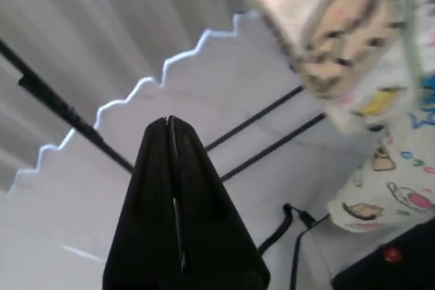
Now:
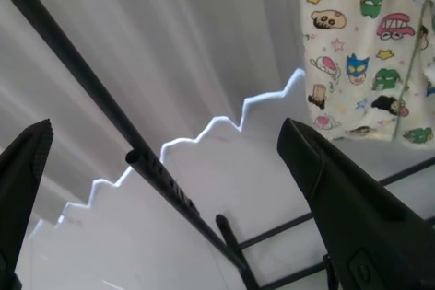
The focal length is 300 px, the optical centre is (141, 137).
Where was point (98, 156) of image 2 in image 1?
[40, 123]
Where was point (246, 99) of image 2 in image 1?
[166, 61]
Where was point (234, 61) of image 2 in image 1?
[146, 25]
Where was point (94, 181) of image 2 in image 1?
[41, 148]
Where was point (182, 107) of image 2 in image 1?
[108, 71]
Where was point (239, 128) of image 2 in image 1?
[161, 85]
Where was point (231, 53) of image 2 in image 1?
[142, 19]
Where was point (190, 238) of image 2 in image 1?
[124, 181]
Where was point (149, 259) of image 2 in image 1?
[92, 204]
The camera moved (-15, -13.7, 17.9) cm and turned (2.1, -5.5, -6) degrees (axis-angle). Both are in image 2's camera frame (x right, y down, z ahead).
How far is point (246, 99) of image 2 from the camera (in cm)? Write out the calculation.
In image 1: (166, 61)
Lens distortion: small
Corrected for the turn = (166, 61) rotated by (-2.1, 5.5, 6) degrees = (202, 76)
Shift in x = 202 - 246 = -44 px
Pixels from centre = 202 - 141 = 61 px
Depth = (focal length · move right - pixels from centre · move ahead) / shift = (300 · (-15) - 61 · 17.9) / (-44) = (-4500 - 1091.9) / (-44) = -5591.9 / (-44) = 127.1 cm
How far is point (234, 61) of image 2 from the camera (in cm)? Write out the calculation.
In image 1: (146, 25)
Lens distortion: small
Corrected for the turn = (146, 25) rotated by (-2.1, 5.5, 6) degrees = (186, 39)
Shift in x = 186 - 234 = -48 px
Pixels from centre = 186 - 141 = 45 px
Depth = (focal length · move right - pixels from centre · move ahead) / shift = (300 · (-15) - 45 · 17.9) / (-48) = (-4500 - 805.5) / (-48) = -5305.5 / (-48) = 110.5 cm
